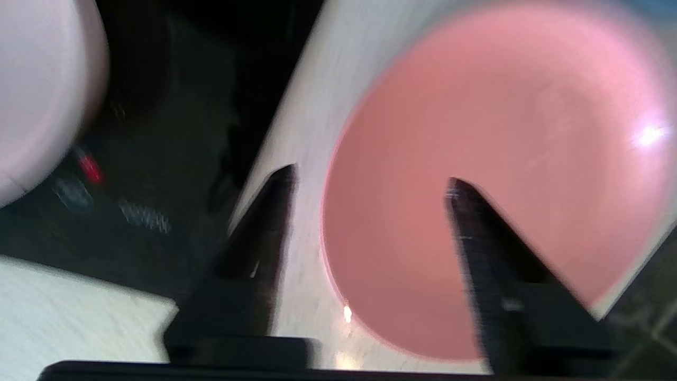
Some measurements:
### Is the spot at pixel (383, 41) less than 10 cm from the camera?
nope

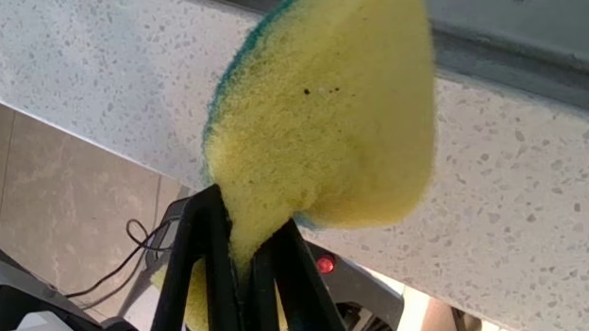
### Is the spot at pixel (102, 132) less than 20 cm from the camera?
nope

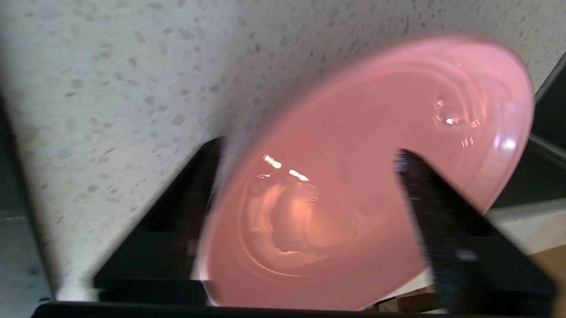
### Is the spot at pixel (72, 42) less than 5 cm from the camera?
nope

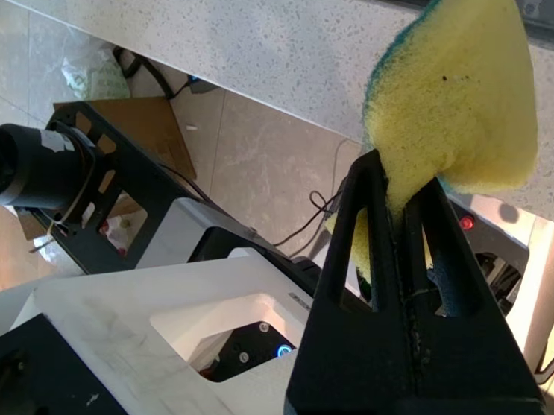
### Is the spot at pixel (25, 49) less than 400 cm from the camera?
yep

